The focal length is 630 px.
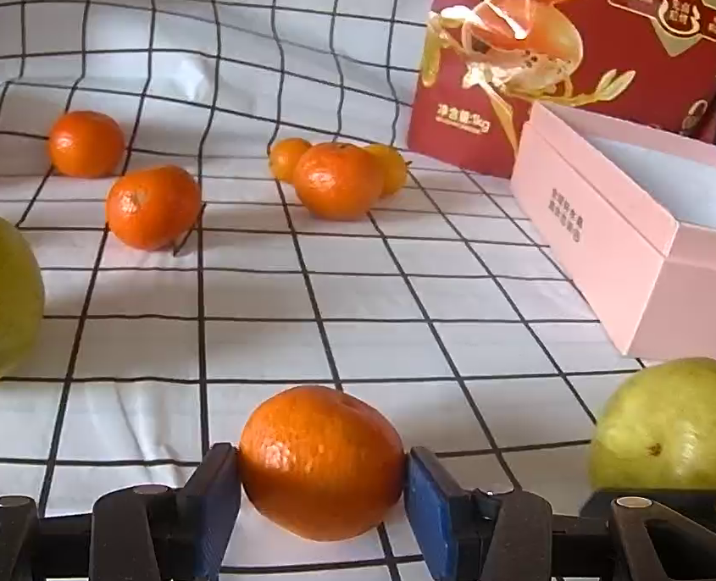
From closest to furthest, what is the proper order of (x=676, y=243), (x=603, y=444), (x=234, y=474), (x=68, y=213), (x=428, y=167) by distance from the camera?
(x=234, y=474)
(x=603, y=444)
(x=676, y=243)
(x=68, y=213)
(x=428, y=167)

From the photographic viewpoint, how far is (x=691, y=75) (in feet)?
1.333

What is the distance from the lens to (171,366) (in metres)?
0.213

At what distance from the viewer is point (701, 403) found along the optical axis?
0.486 ft

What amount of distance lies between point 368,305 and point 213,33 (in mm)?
251

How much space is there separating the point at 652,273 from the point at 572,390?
0.204 ft

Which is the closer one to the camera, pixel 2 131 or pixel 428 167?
pixel 2 131

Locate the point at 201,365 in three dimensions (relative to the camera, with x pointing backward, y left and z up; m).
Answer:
(-0.217, 0.055, -0.026)

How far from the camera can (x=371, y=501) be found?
0.131 meters

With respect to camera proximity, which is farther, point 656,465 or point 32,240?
point 32,240

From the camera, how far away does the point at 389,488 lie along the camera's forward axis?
134 millimetres

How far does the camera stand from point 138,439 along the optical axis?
0.181 meters

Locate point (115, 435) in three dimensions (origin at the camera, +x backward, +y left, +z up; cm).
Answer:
(-18.0, 7.4, -4.4)

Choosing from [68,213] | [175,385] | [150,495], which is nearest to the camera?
[150,495]

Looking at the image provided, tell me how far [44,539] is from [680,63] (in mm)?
477

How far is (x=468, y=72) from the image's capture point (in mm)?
430

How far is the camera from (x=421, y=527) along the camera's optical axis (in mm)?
122

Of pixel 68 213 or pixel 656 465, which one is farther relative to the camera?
pixel 68 213

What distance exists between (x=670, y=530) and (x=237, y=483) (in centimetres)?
9.0

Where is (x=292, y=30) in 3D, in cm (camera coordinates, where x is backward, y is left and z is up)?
(-45.8, 4.8, 20.1)

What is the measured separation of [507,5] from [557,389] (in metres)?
0.286

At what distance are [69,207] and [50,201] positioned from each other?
0.051 ft

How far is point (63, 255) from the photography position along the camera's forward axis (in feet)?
0.874
